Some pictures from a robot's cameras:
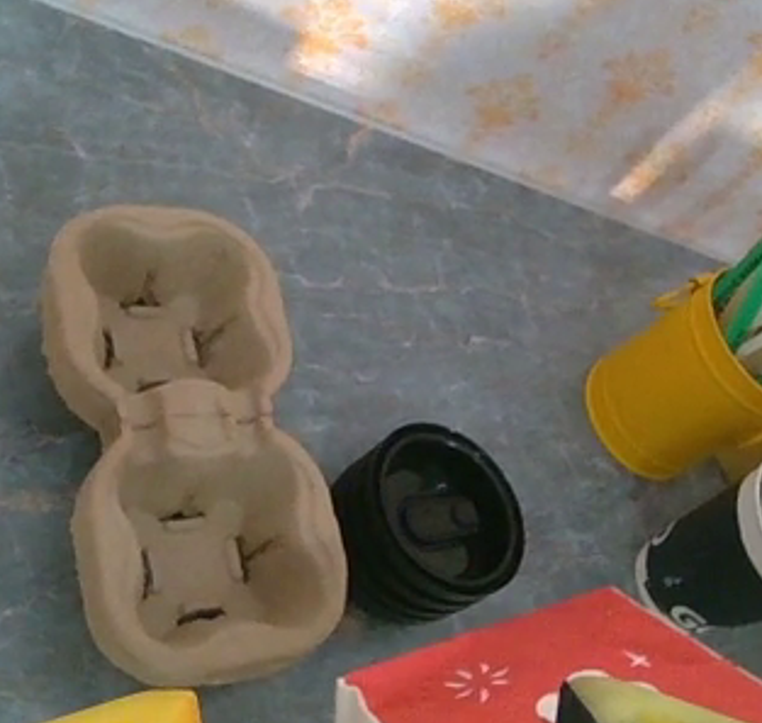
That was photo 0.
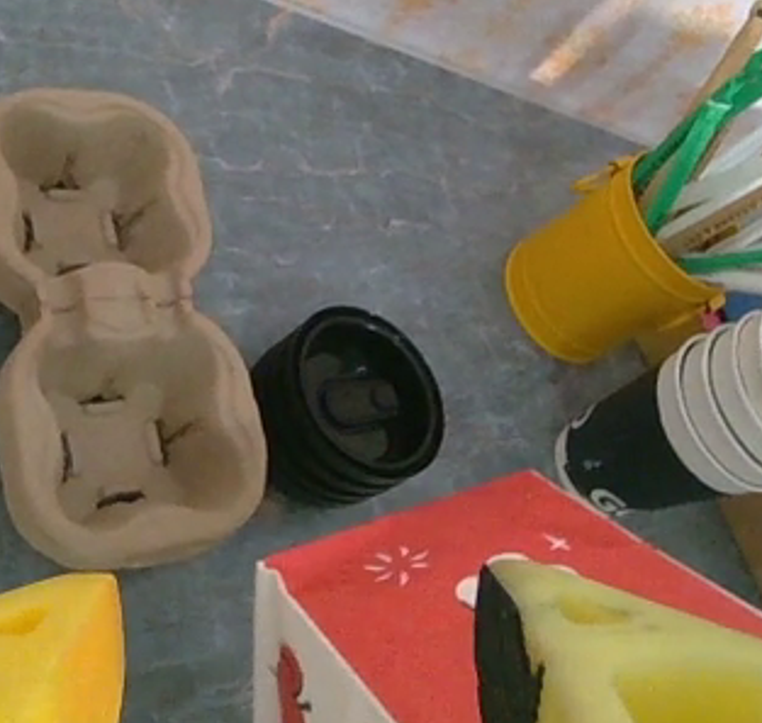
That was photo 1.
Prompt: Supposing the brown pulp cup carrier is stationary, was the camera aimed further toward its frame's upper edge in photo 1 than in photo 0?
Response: no

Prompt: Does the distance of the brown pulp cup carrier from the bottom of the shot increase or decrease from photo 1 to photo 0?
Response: decrease

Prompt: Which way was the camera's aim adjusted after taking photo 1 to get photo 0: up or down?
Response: up

